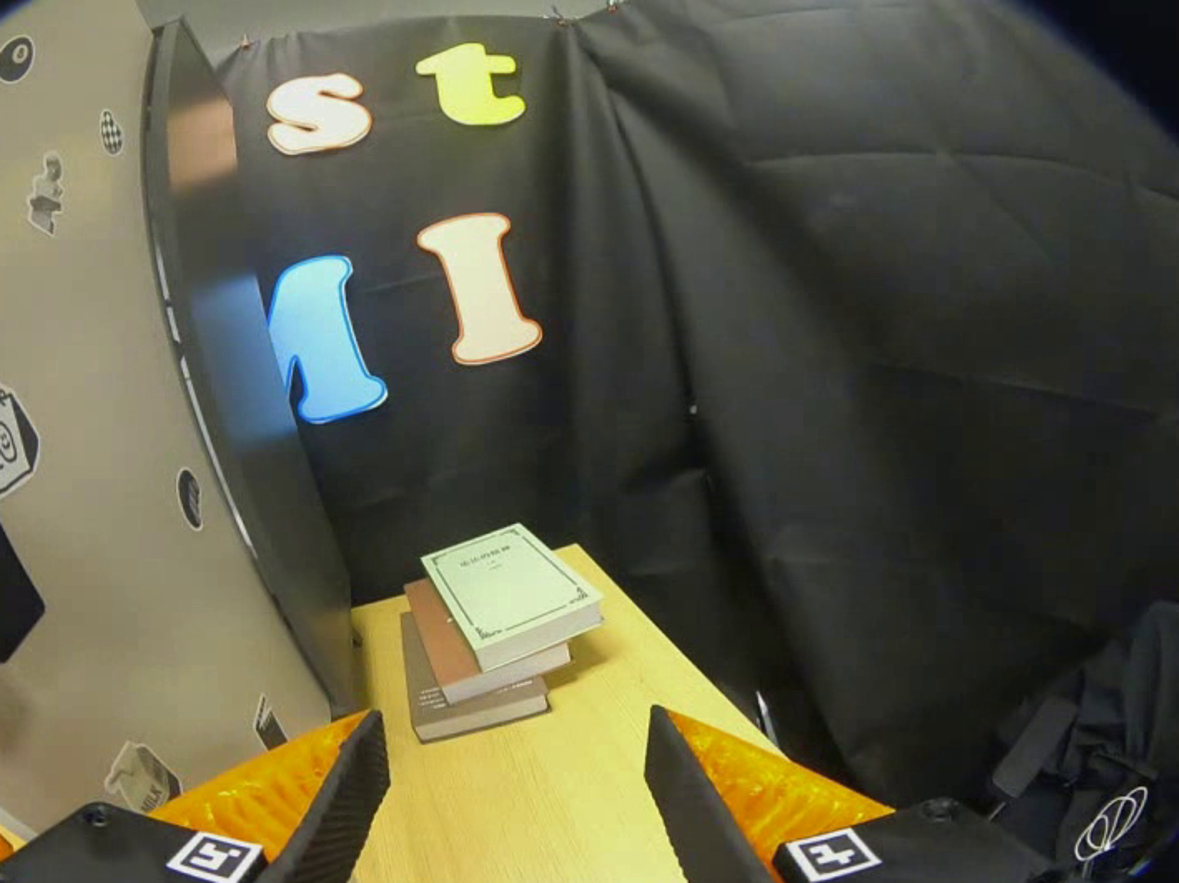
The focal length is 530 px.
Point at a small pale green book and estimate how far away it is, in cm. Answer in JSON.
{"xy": [521, 602], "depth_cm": 51.2}
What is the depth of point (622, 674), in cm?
51.9
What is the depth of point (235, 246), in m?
0.395
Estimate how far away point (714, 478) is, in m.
0.740
